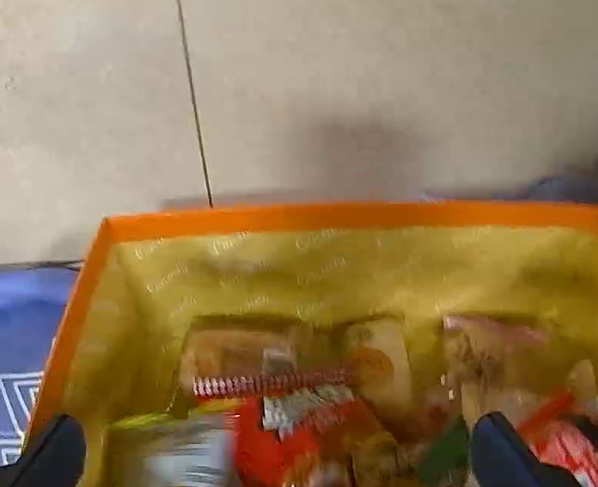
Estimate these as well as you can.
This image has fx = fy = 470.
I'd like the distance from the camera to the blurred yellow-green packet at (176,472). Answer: 19.7 cm.
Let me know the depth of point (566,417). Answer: 17.8 cm.
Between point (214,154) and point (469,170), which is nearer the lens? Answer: Point (214,154).
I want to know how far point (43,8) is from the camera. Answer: 25.4 cm.
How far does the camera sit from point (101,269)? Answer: 25.5 cm.
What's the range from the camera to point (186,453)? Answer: 20.3 cm.
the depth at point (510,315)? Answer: 33.9 cm.
